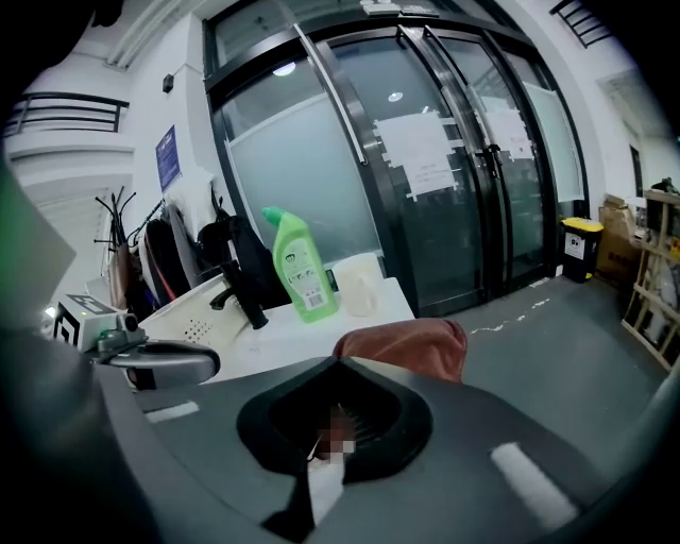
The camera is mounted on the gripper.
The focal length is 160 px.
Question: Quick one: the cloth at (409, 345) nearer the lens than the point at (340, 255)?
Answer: Yes

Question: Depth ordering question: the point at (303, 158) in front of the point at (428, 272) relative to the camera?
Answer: Yes

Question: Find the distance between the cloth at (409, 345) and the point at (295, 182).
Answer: 120.0 cm

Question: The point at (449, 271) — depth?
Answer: 109.1 cm

